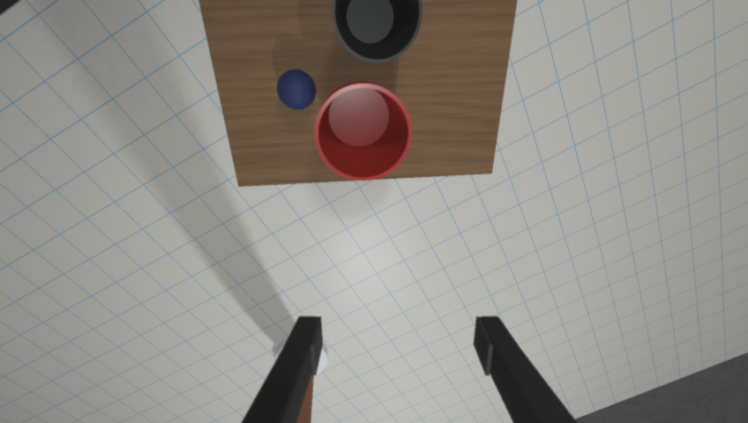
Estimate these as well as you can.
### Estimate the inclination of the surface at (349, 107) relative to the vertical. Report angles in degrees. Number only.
90

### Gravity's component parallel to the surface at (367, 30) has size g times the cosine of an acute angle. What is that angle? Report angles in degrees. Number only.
90

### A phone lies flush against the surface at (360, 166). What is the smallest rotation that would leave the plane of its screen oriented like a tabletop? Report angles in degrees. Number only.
86

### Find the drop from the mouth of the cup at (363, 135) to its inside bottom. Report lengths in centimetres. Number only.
8.7

